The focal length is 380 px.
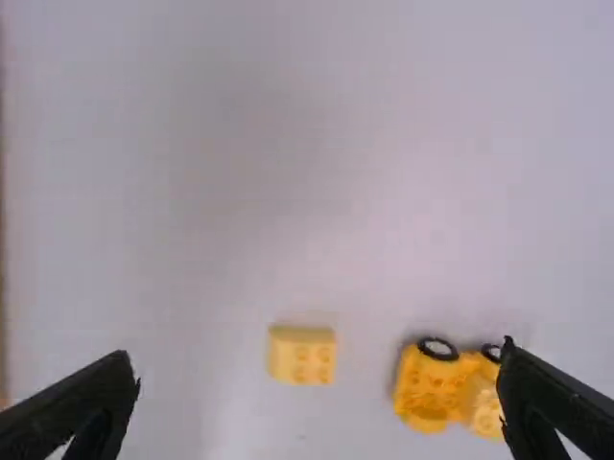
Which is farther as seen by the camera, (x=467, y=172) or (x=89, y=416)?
(x=467, y=172)

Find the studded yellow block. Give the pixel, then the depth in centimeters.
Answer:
(301,356), 25.4 centimeters

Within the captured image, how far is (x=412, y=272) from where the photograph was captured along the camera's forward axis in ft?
0.867

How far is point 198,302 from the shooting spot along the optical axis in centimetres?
26.4

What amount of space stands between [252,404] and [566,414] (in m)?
0.253

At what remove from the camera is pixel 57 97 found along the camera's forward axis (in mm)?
230

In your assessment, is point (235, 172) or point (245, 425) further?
point (245, 425)

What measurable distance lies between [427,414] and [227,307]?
0.158m

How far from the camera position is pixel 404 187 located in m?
0.251

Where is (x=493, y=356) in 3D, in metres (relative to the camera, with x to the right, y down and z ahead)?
(0.128, 0.089, 0.267)

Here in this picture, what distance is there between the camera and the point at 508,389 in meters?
0.090

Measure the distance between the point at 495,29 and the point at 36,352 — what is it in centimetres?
38.1

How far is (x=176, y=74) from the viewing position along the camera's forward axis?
23.0cm

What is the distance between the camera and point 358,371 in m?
0.280

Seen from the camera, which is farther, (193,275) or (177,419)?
(177,419)

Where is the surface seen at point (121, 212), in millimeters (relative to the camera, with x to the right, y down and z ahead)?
(-129, -14, 248)

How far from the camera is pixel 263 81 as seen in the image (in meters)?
0.233

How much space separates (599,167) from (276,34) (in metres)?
0.231
